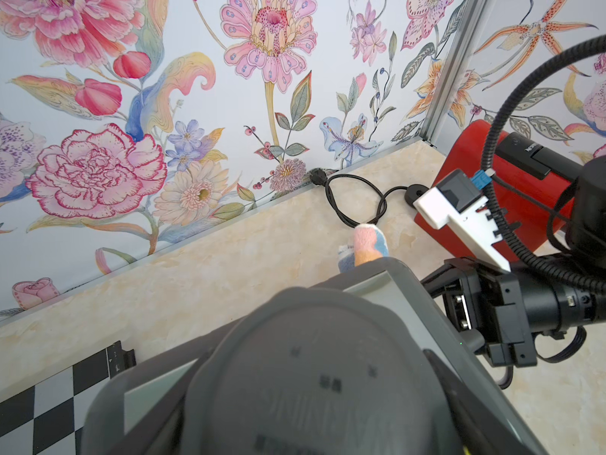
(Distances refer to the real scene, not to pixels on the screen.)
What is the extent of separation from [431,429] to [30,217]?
0.488 meters

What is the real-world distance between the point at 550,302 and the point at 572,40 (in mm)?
545

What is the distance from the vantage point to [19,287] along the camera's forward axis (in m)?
0.411

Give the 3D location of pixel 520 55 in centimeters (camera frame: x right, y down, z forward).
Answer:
(46.3, -34.2, 50.2)

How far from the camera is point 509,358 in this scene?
7.61 inches

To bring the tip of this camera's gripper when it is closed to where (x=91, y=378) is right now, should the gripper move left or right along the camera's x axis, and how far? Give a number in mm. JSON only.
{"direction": "left", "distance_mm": 257}

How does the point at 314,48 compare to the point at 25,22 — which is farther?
the point at 314,48

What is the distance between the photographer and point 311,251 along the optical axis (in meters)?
0.476

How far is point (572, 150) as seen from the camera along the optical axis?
1.599ft

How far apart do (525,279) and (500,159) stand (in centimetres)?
22.9

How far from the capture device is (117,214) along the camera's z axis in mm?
415

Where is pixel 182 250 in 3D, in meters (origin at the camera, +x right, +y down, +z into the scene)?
(-0.217, 0.038, 0.480)

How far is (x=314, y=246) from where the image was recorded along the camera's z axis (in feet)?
1.582

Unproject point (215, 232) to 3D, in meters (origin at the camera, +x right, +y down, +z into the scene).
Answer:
(-0.166, 0.009, 0.503)

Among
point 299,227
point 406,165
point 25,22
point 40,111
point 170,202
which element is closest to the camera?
point 25,22

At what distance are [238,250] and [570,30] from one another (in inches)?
28.39

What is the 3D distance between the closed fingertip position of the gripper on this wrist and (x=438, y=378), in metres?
0.040

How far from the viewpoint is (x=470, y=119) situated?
63.7cm

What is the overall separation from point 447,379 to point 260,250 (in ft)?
1.377

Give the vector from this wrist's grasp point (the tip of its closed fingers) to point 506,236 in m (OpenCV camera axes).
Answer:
(0.167, -0.041, 0.109)

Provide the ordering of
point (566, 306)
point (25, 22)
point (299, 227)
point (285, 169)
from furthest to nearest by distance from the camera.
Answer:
1. point (285, 169)
2. point (299, 227)
3. point (25, 22)
4. point (566, 306)

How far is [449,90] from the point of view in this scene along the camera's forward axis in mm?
643

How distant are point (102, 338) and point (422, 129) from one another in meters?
0.845

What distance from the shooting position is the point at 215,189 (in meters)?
0.480

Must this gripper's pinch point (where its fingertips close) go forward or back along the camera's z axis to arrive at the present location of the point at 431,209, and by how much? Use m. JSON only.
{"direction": "forward", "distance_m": 0.115}

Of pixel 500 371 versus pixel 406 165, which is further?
pixel 406 165

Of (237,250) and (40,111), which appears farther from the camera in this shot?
(237,250)
